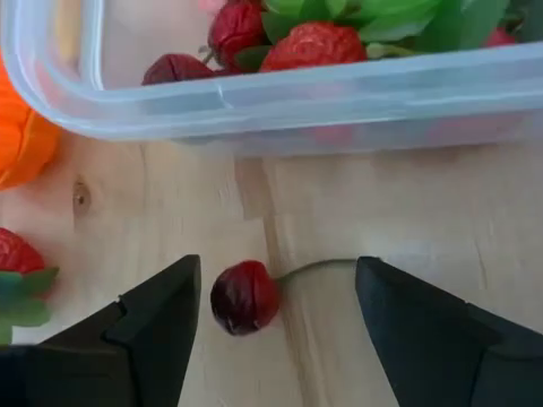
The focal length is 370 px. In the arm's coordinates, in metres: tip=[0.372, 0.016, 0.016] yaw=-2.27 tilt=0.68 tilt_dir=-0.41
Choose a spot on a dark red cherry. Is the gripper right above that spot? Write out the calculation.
Dark red cherry: at (244, 297)
Going straight down, the gripper lands at: (284, 274)
Error right in the picture ≈ -0.010 m
Error up in the picture ≈ -0.008 m
Picture right, in the arm's axes = (cos(yaw), sin(yaw)) = (cos(-2.27), sin(-2.27)) = (-0.644, -0.765)
Picture up, in the arm's axes = (-sin(yaw), cos(yaw)) = (0.765, -0.644)
Move = error right × picture right + error up × picture up = -0.010 × (-0.644, -0.765) + (-0.008) × (0.765, -0.644) = (0.000, 0.013) m
New position = tip + move = (0.372, 0.016) + (0.000, 0.013) = (0.372, 0.029) m
Length of the move = √(0.000² + 0.013²) = 0.013 m
Lined up (within 0.02 m)? 0.013 < 0.02, so yes
